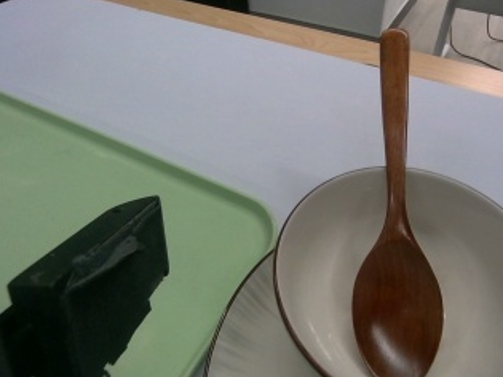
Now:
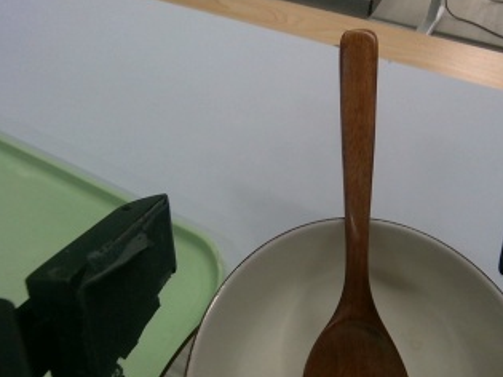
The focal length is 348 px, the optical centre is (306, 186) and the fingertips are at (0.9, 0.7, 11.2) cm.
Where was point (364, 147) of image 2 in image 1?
[400, 113]
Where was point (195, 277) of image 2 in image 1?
[250, 235]
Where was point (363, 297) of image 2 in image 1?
[402, 225]
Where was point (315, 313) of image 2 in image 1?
[357, 253]
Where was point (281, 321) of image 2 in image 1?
[330, 258]
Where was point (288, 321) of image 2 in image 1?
[336, 259]
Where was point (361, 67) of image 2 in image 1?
[397, 55]
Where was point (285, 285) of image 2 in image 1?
[333, 226]
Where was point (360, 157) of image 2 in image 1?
[397, 120]
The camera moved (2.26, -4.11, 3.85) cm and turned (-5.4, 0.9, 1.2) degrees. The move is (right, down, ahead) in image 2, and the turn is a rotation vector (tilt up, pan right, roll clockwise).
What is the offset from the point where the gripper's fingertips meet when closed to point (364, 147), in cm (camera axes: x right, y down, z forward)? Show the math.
Match in image 1: (400, 113)
Lens distortion: small
Without the rotation = (400, 113) rotated by (5.4, -0.9, -1.2) degrees = (394, 76)
Parallax in y = 76 − 147 = -71 px
Pixels from centre = 76 − 186 = -110 px
Depth = (focal length × move down − pixels from centre × move ahead) ÷ parallax = (348 × (-4.11) − (-110) × 3.85) ÷ (-71) = (-1430.28 − (-423.5)) ÷ (-71) = -1006.78 ÷ (-71) = 14.2 cm
Right of the camera = (x − centre x) × depth ÷ focal length = (364 − 306) × 14.2 ÷ 348 = 2.4 cm
Down from the camera = (y − centre y) × depth ÷ focal length = (147 − 186) × 14.2 ÷ 348 = -1.6 cm
Offset = (right, down, depth) − fingertips = (2.4, -1.6, 14.2) − (0.9, 0.7, 11.2) = (1.5, -2.3, 3.0) cm
Between the fingers? no
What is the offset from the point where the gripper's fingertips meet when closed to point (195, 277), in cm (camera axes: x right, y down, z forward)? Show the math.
Match in image 1: (250, 235)
Lens distortion: small
Without the rotation = (250, 235) rotated by (5.4, -0.9, -1.2) degrees = (246, 203)
Parallax in y = 203 − 277 = -74 px
Pixels from centre = 203 − 186 = 17 px
Depth = (focal length × move down − pixels from centre × move ahead) ÷ parallax = (348 × (-4.11) − 17 × 3.85) ÷ (-74) = (-1430.28 − 65.45) ÷ (-74) = -1495.73 ÷ (-74) = 20.2 cm
Right of the camera = (x − centre x) × depth ÷ focal length = (195 − 306) × 20.2 ÷ 348 = -6.4 cm
Down from the camera = (y − centre y) × depth ÷ focal length = (277 − 186) × 20.2 ÷ 348 = 5.3 cm
Offset = (right, down, depth) − fingertips = (-6.4, 5.3, 20.2) − (0.9, 0.7, 11.2) = (-7.3, 4.6, 9.0) cm
Between the fingers? no
